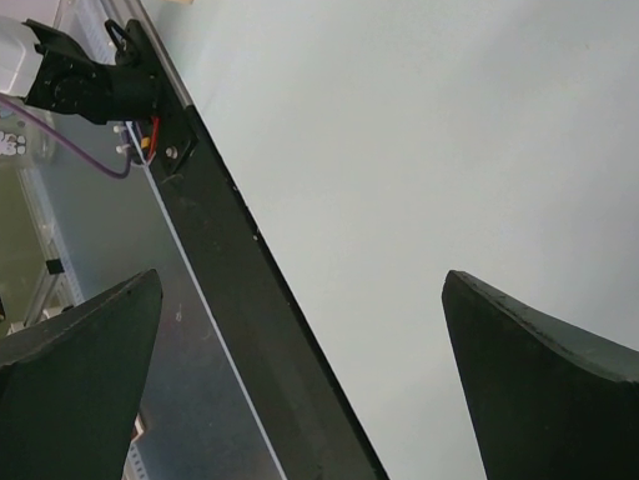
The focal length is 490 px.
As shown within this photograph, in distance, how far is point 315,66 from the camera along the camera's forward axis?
40.4cm

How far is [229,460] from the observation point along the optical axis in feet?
1.867

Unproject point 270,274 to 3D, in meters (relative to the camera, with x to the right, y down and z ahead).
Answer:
(-0.048, 0.033, 0.473)

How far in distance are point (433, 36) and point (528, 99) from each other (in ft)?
0.262

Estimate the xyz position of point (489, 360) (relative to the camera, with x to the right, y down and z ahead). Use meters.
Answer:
(0.040, 0.028, 0.117)

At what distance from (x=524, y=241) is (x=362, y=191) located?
0.426ft

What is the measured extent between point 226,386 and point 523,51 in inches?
17.46

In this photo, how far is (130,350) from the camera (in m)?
0.122

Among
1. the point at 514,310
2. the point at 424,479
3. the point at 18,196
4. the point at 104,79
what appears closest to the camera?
the point at 514,310

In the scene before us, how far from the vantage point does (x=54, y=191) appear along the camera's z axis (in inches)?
34.13

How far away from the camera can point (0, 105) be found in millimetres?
758

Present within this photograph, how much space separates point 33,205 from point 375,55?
0.867 meters

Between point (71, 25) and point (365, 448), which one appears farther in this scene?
point (71, 25)

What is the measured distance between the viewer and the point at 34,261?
1.033 m

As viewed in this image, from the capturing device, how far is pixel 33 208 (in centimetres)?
96.4

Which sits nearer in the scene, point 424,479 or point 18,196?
point 424,479

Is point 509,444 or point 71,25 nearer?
point 509,444

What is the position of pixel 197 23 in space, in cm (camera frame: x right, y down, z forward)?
(-13.0, -23.1, 50.8)

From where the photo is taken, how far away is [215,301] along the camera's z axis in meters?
0.546

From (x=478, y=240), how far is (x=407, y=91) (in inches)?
4.57

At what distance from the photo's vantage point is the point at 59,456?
0.291 ft

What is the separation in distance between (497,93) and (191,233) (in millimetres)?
375

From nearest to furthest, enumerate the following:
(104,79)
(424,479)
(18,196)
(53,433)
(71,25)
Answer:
1. (53,433)
2. (424,479)
3. (104,79)
4. (71,25)
5. (18,196)
